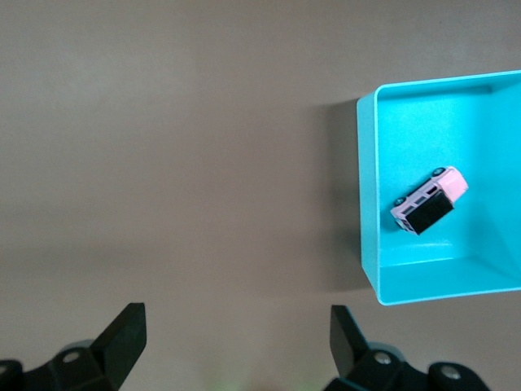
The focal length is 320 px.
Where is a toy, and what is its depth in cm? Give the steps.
Pixel: (417, 211)
Edge pixels: (398, 225), (461, 175)
Apparent size = √((461 - 398)² + (225 - 175)²) = 80 px
Physical size ≈ 12.8 cm
Distance = focal length · physical size / apparent size = 320 · 12.8 / 80 = 51.2 cm
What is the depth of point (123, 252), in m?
0.541
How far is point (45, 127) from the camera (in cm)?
48.8
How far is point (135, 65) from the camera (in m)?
0.472
